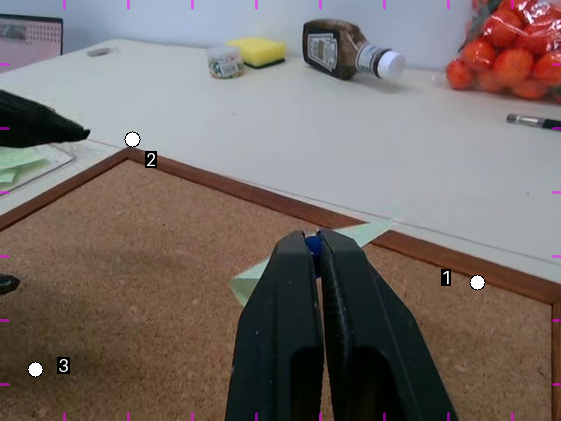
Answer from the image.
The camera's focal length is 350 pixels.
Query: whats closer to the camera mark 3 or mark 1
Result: Mark 3
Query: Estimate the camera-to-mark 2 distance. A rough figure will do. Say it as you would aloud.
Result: Sixteen inches
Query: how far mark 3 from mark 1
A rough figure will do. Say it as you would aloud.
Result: Ten inches
